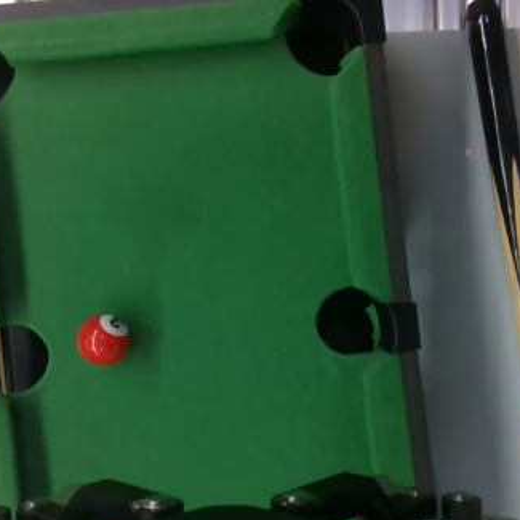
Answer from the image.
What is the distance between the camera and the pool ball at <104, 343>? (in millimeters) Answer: 346 mm
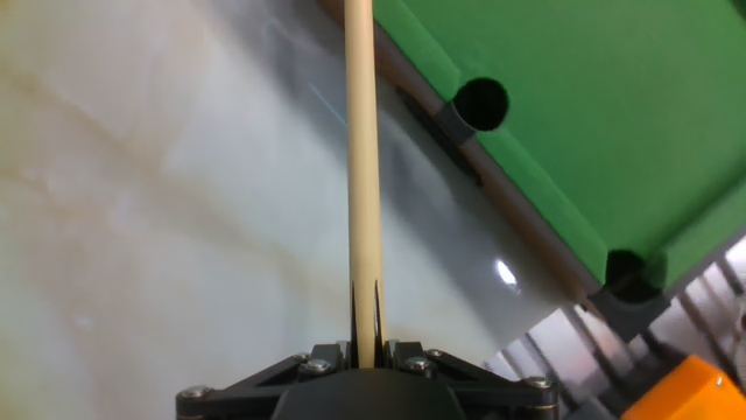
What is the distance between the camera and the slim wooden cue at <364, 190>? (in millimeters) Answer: 166 mm
